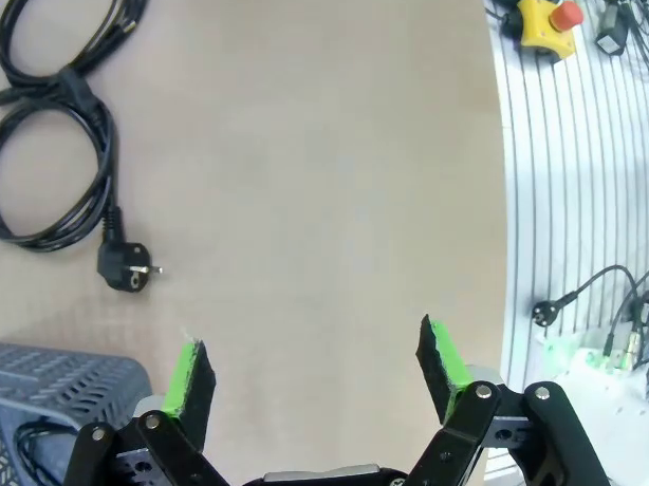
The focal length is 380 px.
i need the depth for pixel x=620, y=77 About 18.7 inches.
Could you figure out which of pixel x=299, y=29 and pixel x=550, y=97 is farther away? I'd go with pixel x=550, y=97.
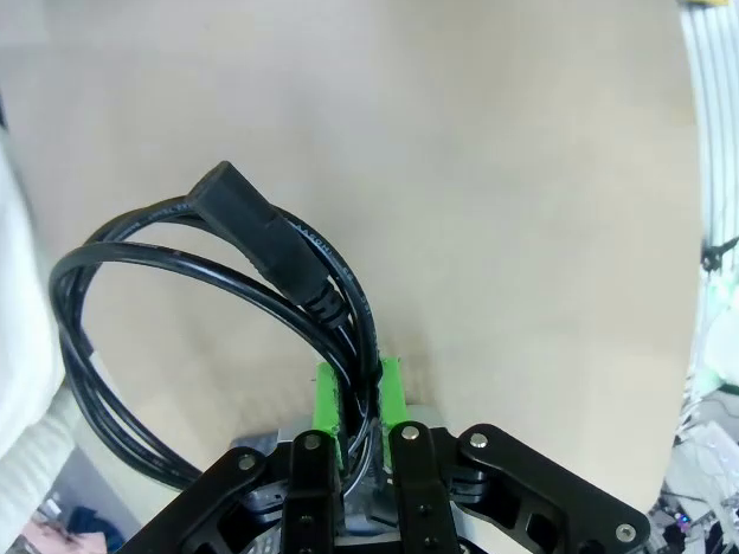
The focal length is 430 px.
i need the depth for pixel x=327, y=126 About 11.4 inches.
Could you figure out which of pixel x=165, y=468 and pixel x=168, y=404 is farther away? I'd go with pixel x=168, y=404.
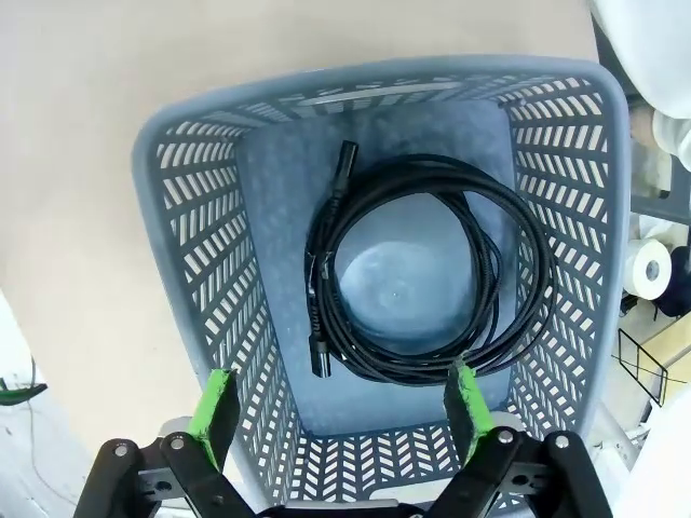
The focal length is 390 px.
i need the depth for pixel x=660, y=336 About 47.5 inches.
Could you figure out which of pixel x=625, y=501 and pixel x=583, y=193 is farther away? I'd go with pixel x=625, y=501.
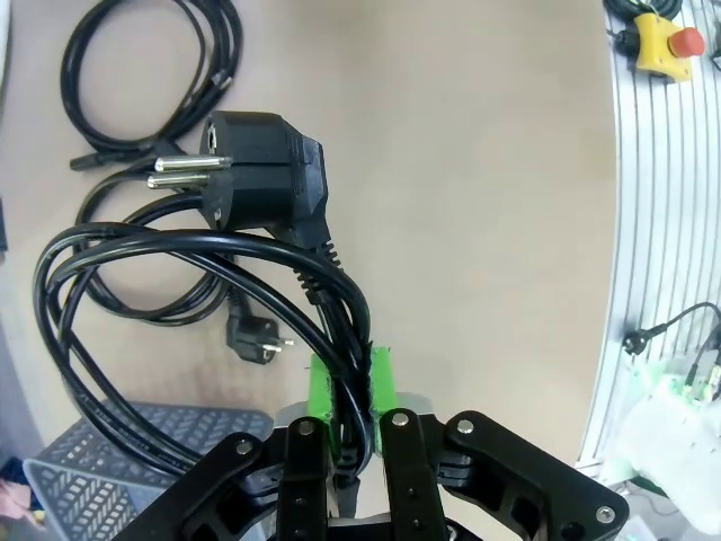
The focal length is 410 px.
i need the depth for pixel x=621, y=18 About 15.1 inches.
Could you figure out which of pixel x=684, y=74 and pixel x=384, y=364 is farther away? I'd go with pixel x=684, y=74.
